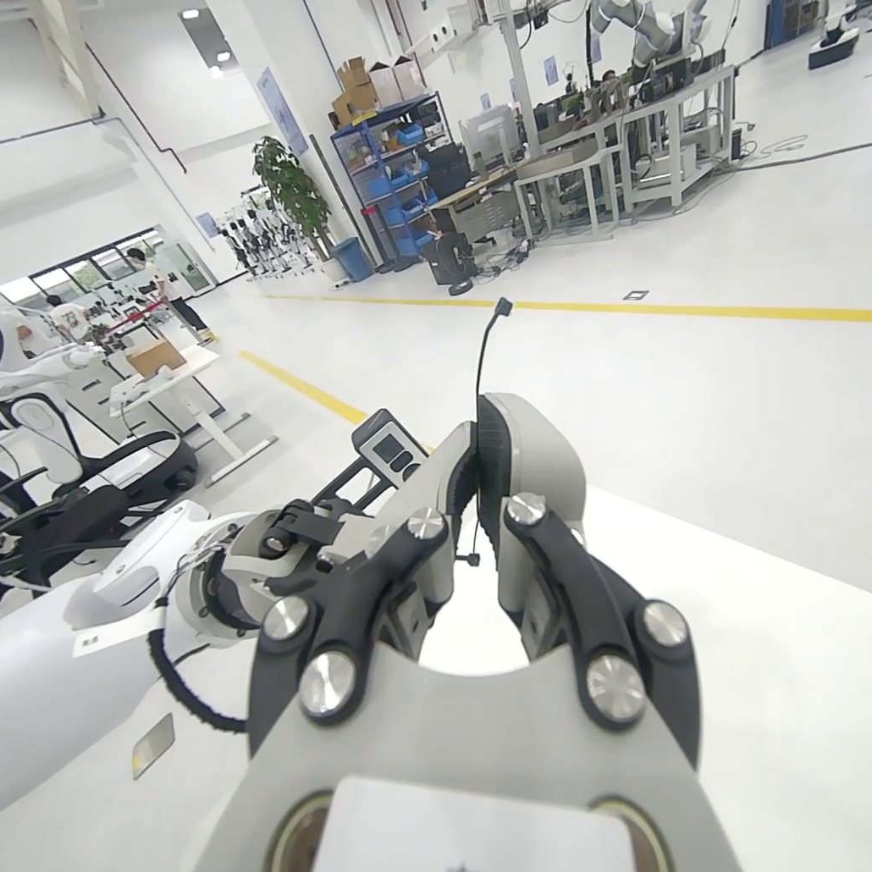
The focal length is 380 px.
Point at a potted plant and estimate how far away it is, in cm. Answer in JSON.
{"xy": [278, 168], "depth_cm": 465.8}
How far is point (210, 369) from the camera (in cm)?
432.6
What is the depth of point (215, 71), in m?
5.331
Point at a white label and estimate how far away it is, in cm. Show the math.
Pixel: (392, 836)
Edges: (323, 835), (628, 835)
Size in pixels = 628 - 323 = 305 px
True size ≈ 3.5 cm
Depth = focal length * true size / size in pixels = 380 * 3.5 / 305 = 4.4 cm
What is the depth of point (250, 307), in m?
5.834
